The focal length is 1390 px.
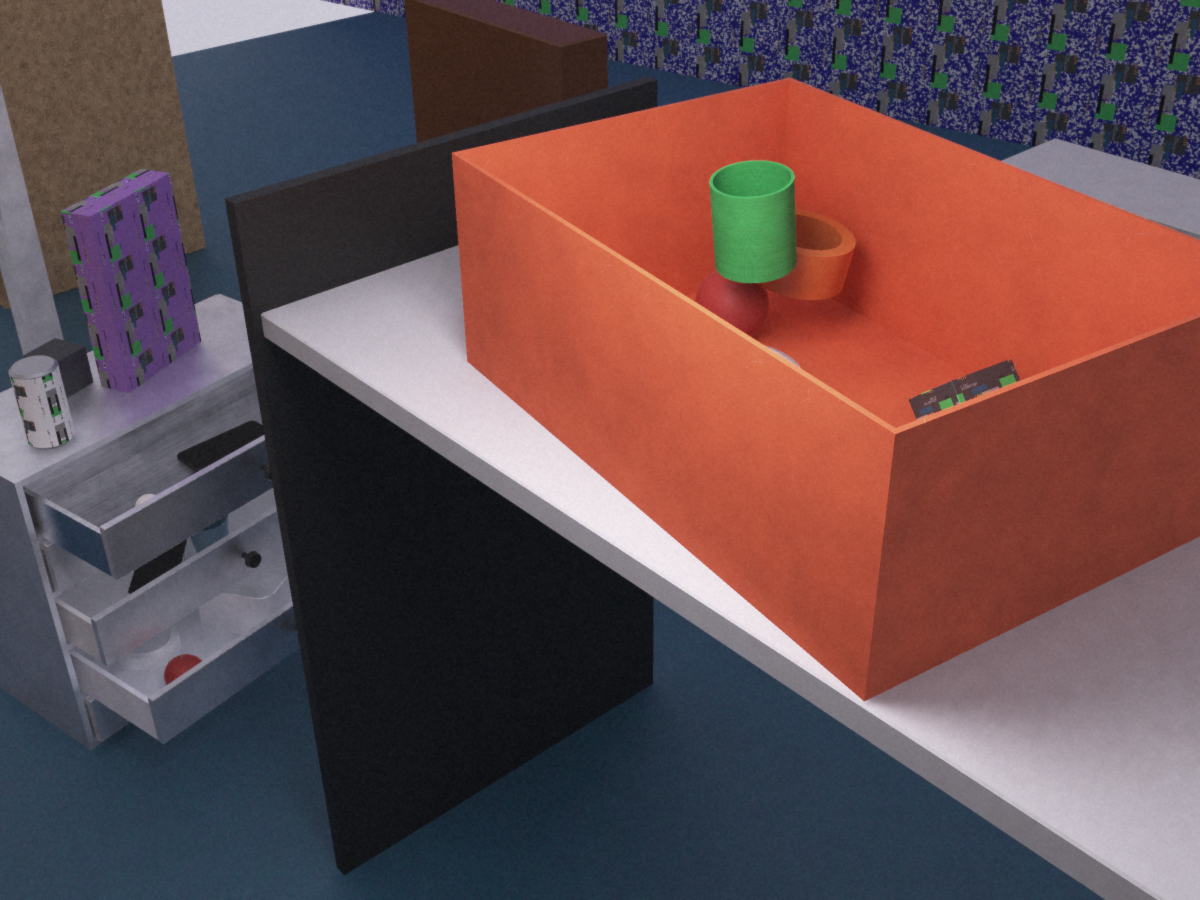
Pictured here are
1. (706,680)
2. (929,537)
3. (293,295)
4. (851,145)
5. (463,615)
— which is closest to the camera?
(929,537)

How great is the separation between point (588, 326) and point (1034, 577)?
40.8cm

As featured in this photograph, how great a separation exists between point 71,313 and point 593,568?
6.628 ft

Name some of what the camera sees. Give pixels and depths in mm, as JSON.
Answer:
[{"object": "mug", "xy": [754, 222], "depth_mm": 1255}]

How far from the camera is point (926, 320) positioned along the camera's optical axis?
1390 millimetres

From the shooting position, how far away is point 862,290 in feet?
4.79

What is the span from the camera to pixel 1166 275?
1.13 m

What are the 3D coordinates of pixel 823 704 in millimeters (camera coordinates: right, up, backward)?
(162, -184, -1004)

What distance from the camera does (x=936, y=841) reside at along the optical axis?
2.01m

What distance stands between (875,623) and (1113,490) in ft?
0.76

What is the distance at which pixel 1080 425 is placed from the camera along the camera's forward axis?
965mm

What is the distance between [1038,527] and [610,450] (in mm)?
368

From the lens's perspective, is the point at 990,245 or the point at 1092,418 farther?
the point at 990,245

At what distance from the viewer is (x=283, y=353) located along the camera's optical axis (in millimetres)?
1547

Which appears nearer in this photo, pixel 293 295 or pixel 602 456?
pixel 602 456

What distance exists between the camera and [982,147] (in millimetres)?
4422

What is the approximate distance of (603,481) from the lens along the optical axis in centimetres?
121.6

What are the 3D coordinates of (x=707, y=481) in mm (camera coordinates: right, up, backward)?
(83, -24, -1069)
